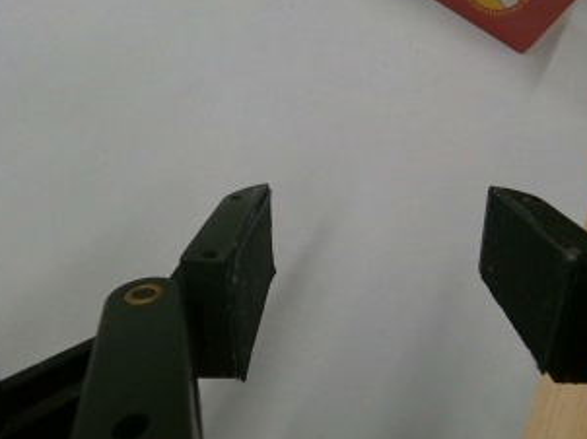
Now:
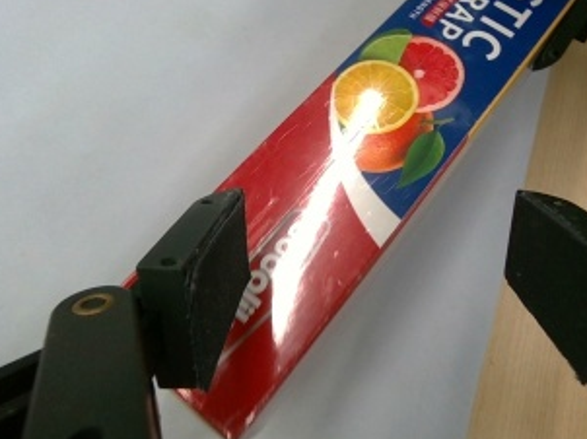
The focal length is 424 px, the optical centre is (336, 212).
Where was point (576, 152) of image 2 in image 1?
out of view
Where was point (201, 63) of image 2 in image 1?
[226, 10]
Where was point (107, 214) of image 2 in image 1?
[69, 170]
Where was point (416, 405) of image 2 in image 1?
out of view
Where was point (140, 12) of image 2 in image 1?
out of view
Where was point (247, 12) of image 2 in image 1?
out of view
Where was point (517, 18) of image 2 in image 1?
moved
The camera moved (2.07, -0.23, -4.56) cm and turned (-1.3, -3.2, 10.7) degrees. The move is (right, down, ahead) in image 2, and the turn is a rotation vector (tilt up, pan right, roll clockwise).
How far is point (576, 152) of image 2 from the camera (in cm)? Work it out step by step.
Same point in image 1: out of view, so can't triangulate
Depth by eye ≈ 27.1 cm
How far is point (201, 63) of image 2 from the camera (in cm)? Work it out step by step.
Same point in image 1: (226, 10)
Lens distortion: small
Corrected for the turn = (226, 10) rotated by (1.3, 3.2, -10.7) degrees = (214, 23)
Disparity in y = 23 − 63 = -40 px
Pixels from centre = 23 − 212 = -189 px
Depth = (focal length × move down − pixels from centre × move ahead) / disparity = (424 × (-0.23) − (-189) × (-4.56)) / (-40) = (-97.52 − 861.84) / (-40) = -959.36 / (-40) = 24.0 cm
